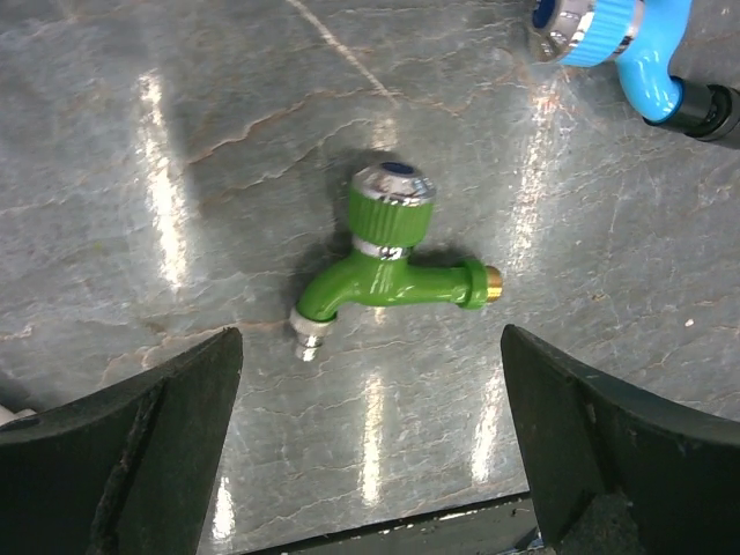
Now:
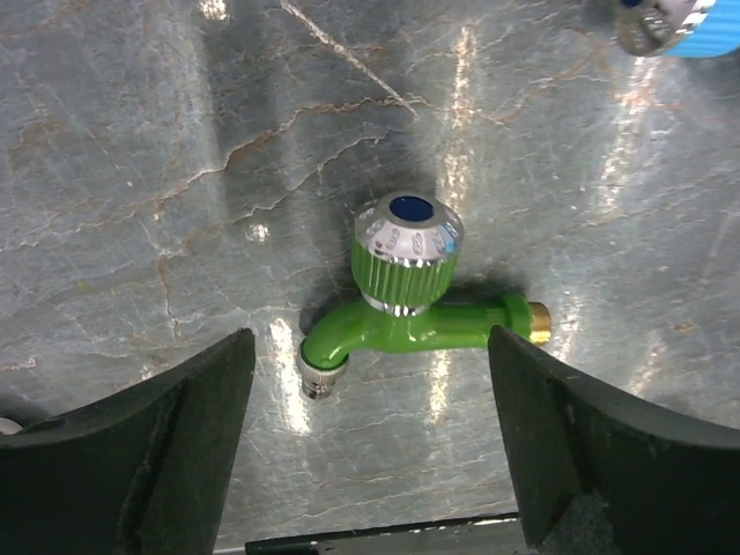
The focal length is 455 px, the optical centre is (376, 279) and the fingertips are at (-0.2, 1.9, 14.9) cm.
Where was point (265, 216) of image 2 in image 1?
[272, 184]
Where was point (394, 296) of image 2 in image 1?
[387, 237]
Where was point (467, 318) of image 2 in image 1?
[436, 275]
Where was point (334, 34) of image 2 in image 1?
[339, 37]
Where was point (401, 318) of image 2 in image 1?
[386, 267]
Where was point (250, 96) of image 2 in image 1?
[272, 80]
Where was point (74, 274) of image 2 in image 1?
[92, 234]
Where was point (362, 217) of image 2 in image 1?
[359, 174]
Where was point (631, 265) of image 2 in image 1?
[555, 238]
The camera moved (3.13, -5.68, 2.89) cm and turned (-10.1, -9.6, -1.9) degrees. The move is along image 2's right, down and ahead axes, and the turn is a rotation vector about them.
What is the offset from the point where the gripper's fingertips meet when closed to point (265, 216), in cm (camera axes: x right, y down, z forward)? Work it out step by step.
Match in image 1: (272, 184)
Lens distortion: small
With the camera's turn undone = (272, 184) rotated by (10.1, 9.6, 1.9) degrees = (351, 97)
Shift in y = 97 - 216 = -119 px
Pixels from centre = 97 - 279 = -182 px
Depth = (focal length * move down - pixels from centre * move ahead) / shift = (455 * (-5.68) - (-182) * 2.89) / (-119) = (-2584.4 - (-525.98)) / (-119) = -2058.42 / (-119) = 17.3 cm
Right of the camera = (x - centre x) * depth / focal length = (265 - 376) * 17.3 / 455 = -4.2 cm
Down from the camera = (y - centre y) * depth / focal length = (216 - 279) * 17.3 / 455 = -2.4 cm
From the fingertips = (right, down, depth) - fingertips = (-4.2, -2.4, 17.3) - (-0.2, 1.9, 14.9) = (-4.0, -4.3, 2.4) cm
Would closing now pinch that exact spot? no
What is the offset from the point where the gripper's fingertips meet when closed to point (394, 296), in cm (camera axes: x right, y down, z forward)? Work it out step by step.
Match in image 1: (387, 237)
Lens distortion: small
With the camera's turn undone = (387, 237) rotated by (10.1, 9.6, 1.9) degrees = (469, 154)
Shift in y = 154 - 296 = -142 px
Pixels from centre = 154 - 279 = -125 px
Depth = (focal length * move down - pixels from centre * move ahead) / shift = (455 * (-5.68) - (-125) * 2.89) / (-142) = (-2584.4 - (-361.25)) / (-142) = -2223.15 / (-142) = 15.7 cm
Right of the camera = (x - centre x) * depth / focal length = (394 - 376) * 15.7 / 455 = 0.6 cm
Down from the camera = (y - centre y) * depth / focal length = (296 - 279) * 15.7 / 455 = 0.6 cm
From the fingertips = (right, down, depth) - fingertips = (0.6, 0.6, 15.7) - (-0.2, 1.9, 14.9) = (0.8, -1.3, 0.8) cm
Would closing now pinch that exact spot? maybe
